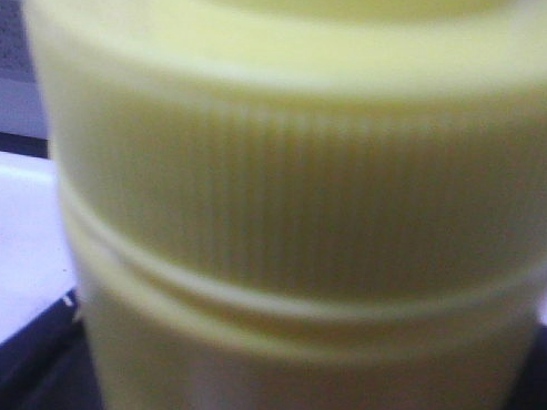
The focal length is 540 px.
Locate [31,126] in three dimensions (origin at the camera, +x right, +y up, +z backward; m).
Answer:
(-0.137, 0.044, -0.306)

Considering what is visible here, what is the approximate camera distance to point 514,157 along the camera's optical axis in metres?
0.136

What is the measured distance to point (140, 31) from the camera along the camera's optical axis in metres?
0.144

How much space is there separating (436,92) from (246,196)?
49 mm

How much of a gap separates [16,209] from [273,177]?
22.4 centimetres

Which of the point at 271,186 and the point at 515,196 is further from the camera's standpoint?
the point at 515,196

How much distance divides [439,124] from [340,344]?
0.163 ft

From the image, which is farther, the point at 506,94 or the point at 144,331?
the point at 506,94

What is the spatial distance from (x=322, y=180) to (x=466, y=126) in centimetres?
3.9

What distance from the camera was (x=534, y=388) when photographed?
0.080 metres

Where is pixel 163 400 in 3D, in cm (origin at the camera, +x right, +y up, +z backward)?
(-1.8, -3.2, -9.3)

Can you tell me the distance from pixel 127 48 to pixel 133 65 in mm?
11

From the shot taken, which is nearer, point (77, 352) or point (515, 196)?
point (77, 352)

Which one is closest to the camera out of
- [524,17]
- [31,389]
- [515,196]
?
[31,389]

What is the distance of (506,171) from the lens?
0.132 m

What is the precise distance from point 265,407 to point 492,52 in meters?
0.121

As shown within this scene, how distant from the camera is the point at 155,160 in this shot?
114 millimetres

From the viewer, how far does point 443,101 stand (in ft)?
0.384

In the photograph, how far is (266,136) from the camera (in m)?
0.104

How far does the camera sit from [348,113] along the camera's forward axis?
0.106 metres

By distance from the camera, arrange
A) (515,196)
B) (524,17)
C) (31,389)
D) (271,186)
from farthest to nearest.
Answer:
(524,17) → (515,196) → (271,186) → (31,389)

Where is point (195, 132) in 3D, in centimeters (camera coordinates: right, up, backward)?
(-1.6, 1.5, -11.1)

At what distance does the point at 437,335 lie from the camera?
9.7 centimetres
